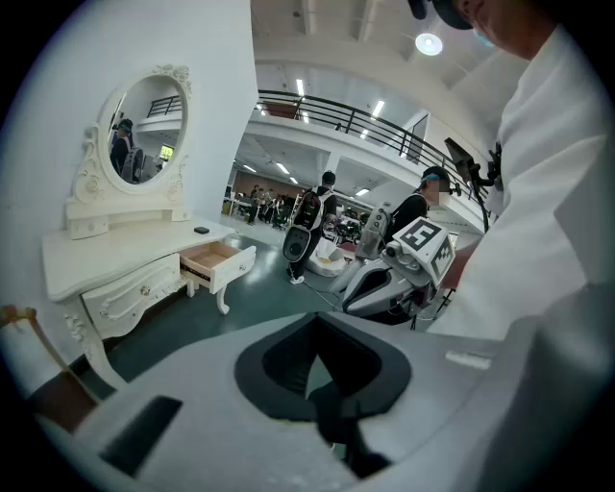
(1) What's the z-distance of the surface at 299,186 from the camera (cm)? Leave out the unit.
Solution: 534.7
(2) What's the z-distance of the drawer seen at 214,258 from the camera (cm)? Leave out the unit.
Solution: 78.6
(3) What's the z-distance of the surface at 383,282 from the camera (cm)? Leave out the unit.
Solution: 21.8
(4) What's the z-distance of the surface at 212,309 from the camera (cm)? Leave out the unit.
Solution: 115.1
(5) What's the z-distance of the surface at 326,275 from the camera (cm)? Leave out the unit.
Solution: 290.6
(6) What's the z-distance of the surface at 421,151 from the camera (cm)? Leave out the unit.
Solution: 300.6
